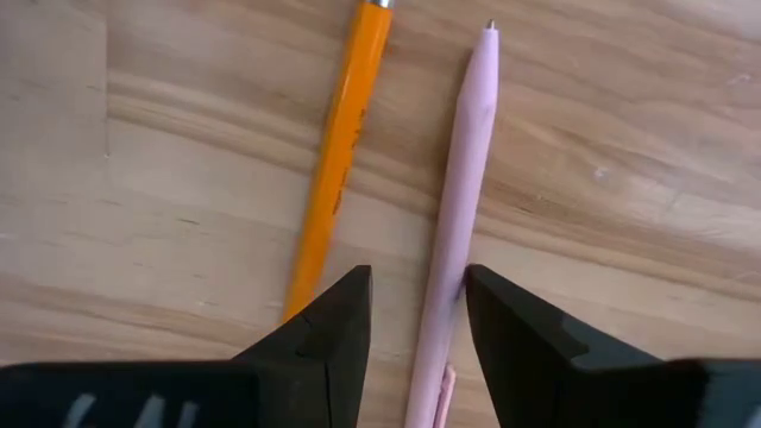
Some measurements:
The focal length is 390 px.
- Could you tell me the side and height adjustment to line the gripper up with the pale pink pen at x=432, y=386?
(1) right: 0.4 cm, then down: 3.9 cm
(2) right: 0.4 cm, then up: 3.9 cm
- 1
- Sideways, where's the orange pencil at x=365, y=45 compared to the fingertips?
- left: 1.5 cm
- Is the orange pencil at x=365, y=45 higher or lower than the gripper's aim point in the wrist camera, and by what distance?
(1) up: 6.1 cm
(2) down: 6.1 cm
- 1
